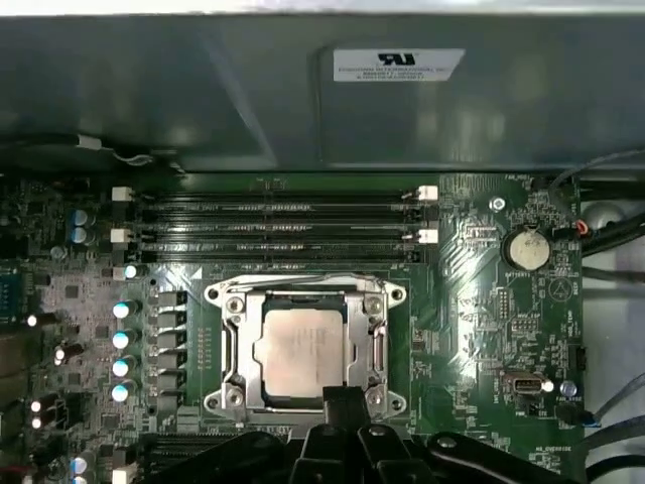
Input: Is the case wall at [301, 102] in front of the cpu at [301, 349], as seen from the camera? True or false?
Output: True
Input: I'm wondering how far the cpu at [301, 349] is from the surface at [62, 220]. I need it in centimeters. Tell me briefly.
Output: Measured point to point, the surface at [62, 220] and the cpu at [301, 349] are 14.2 cm apart.
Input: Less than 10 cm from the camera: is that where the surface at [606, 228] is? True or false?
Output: False
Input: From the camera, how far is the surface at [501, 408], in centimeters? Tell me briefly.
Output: The surface at [501, 408] appears at a camera distance of 20.3 cm.
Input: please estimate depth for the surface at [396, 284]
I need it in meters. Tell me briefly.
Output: From the lens, the surface at [396, 284] is about 0.205 m away.
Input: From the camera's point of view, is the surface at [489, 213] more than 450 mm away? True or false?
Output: False
